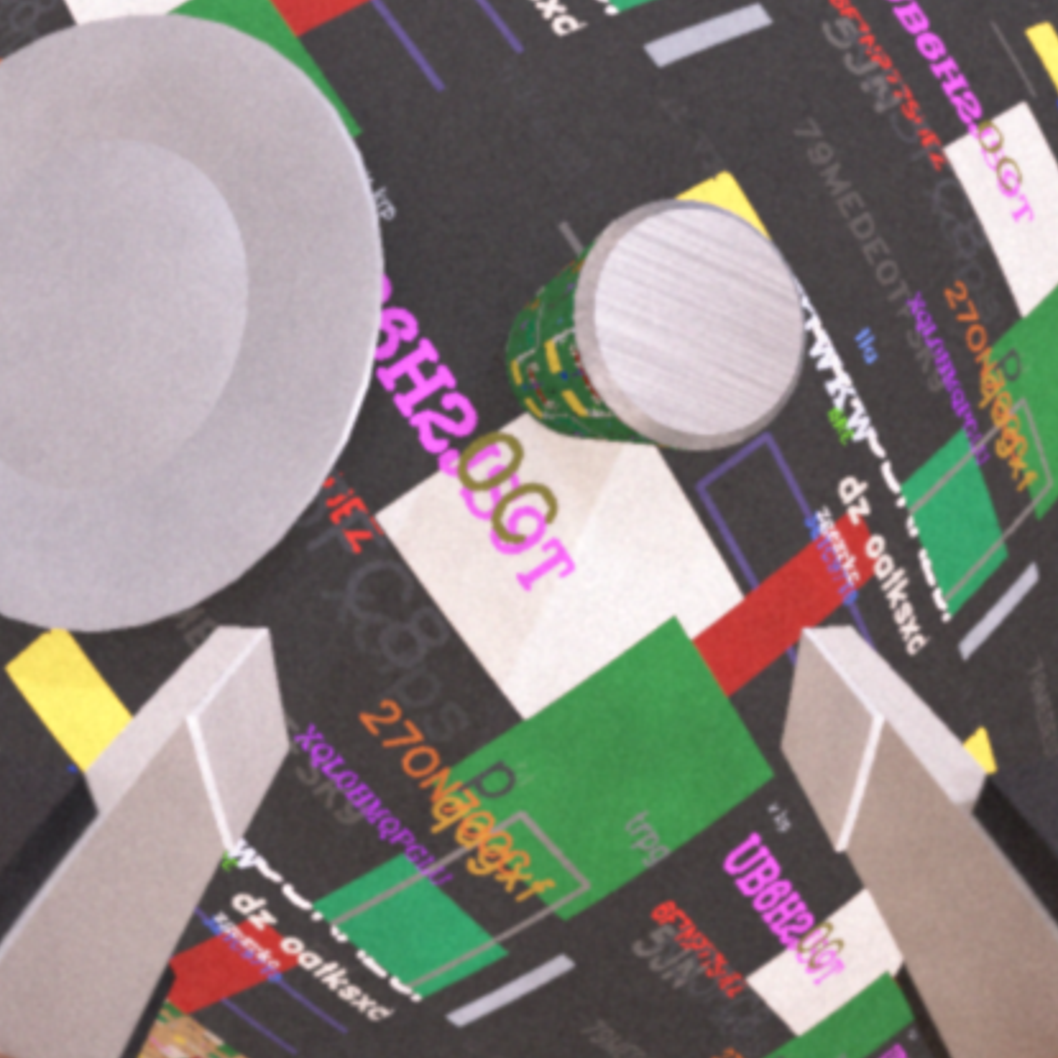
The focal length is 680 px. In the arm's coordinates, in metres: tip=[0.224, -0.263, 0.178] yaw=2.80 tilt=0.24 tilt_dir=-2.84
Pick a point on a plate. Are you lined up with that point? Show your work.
Plate: pixel (116, 320)
Going straight down, the gripper lands at: (455, 531)
Offset right in the image ≈ -0.144 m
Offset up in the image ≈ 0.091 m
Image right, in the arm's axes = (cos(yaw), sin(yaw)) = (cos(2.80), sin(2.80)) = (-0.942, 0.335)
Image up, in the arm's axes = (-sin(yaw), cos(yaw)) = (-0.335, -0.942)
Move = offset right × image right + offset up × image up = -0.144 × (-0.942, 0.335) + 0.091 × (-0.335, -0.942) = (0.105, -0.134) m
New position = tip + move = (0.224, -0.263) + (0.105, -0.134) = (0.329, -0.397) m
Length of the move = √(0.105² + (-0.134)²) = 0.170 m
Lined up (within 0.02 m)? 0.170 ≥ 0.02, so no
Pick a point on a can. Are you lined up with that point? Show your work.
Can: pixel (663, 333)
Going straight down, the gripper lands at: (455, 531)
Offset right in the image ≈ 0.042 m
Offset up in the image ≈ 0.067 m
Image right, in the arm's axes = (cos(yaw), sin(yaw)) = (cos(2.80), sin(2.80)) = (-0.942, 0.335)
Image up, in the arm's axes = (-sin(yaw), cos(yaw)) = (-0.335, -0.942)
Move = offset right × image right + offset up × image up = 0.042 × (-0.942, 0.335) + 0.067 × (-0.335, -0.942) = (-0.062, -0.049) m
New position = tip + move = (0.224, -0.263) + (-0.062, -0.049) = (0.162, -0.312) m
Length of the move = √((-0.062)² + (-0.049)²) = 0.079 m
Lined up (within 0.02 m)? 0.079 ≥ 0.02, so no
